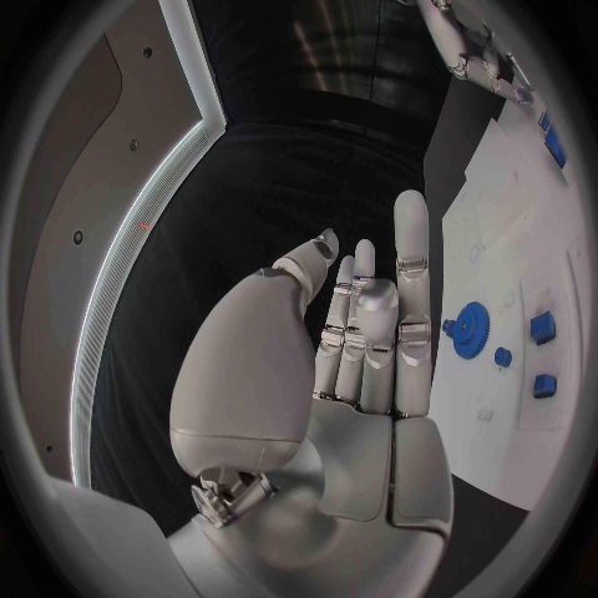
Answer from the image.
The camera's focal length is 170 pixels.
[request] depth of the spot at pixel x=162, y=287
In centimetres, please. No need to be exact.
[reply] 75 cm from the camera.
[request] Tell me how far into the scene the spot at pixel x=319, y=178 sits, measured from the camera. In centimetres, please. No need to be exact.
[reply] Roughly 75 cm.
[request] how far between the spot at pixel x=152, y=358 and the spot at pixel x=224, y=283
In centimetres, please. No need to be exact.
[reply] Roughly 51 cm.
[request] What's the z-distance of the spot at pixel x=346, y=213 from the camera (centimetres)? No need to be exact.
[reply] The depth is 66 cm.
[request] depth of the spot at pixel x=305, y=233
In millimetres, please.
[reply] I'd say 666 mm.
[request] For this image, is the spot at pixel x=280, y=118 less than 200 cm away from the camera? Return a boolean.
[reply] true
